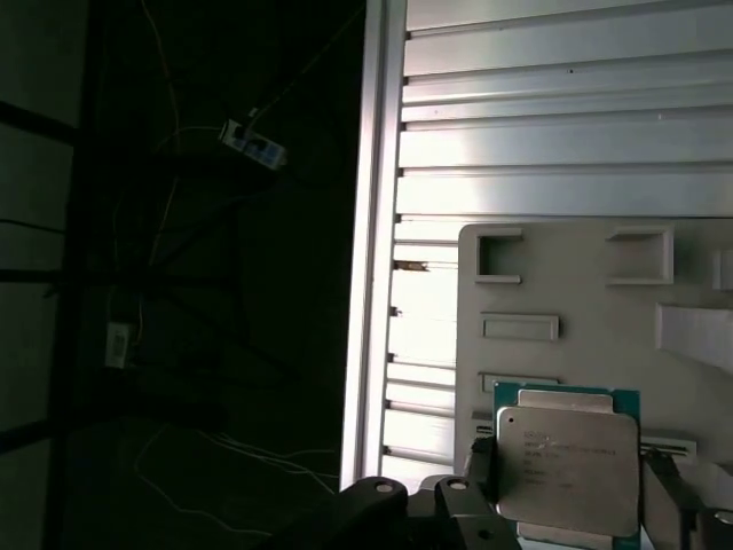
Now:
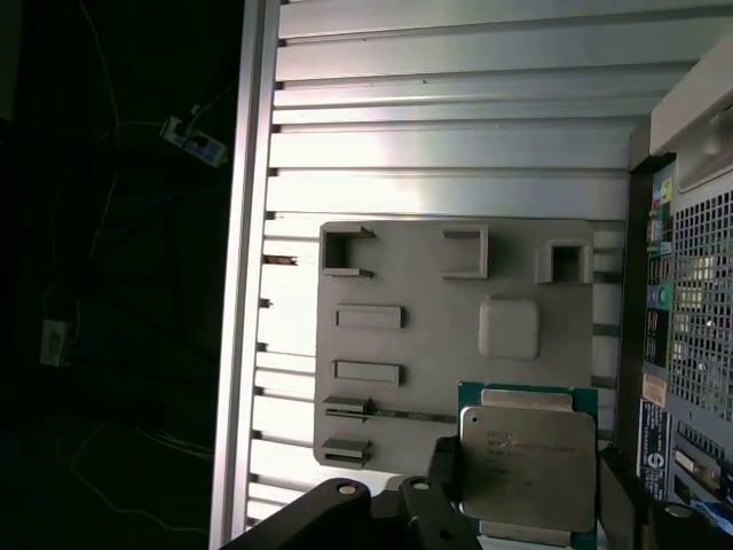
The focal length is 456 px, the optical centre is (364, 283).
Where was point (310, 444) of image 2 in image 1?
[449, 461]
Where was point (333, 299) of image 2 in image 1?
[477, 307]
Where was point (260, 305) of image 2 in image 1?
[390, 313]
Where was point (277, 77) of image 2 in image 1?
[405, 72]
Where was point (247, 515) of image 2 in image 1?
hidden
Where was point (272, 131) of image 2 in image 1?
[400, 129]
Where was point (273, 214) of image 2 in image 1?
[400, 217]
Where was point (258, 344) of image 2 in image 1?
[388, 354]
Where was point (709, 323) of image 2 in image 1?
out of view
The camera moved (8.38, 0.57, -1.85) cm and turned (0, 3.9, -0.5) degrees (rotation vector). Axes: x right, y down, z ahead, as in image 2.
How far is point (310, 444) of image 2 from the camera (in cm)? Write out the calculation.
In image 1: (449, 461)
Lens distortion: small
Without the rotation = (449, 461) rotated by (0, -3.9, 0.5) degrees = (416, 460)
Parallax in x = 416 - 310 = 106 px
Pixels from centre = 416 - 364 = 52 px
Depth = (focal length · move right - pixels from centre · move ahead) / parallax = (456 · 8.38 - 52 · (-1.85)) / 106 = (3821.28 - (-96.2)) / 106 = 3917.48 / 106 = 37.0 cm
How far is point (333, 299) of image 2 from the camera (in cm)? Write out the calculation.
In image 1: (477, 307)
Lens distortion: small
Without the rotation = (477, 307) rotated by (0, -3.9, 0.5) degrees = (444, 307)
Parallax in x = 444 - 333 = 111 px
Pixels from centre = 444 - 364 = 80 px
Depth = (focal length · move right - pixels from centre · move ahead) / parallax = (456 · 8.38 - 80 · (-1.85)) / 111 = (3821.28 - (-148)) / 111 = 3969.28 / 111 = 35.8 cm
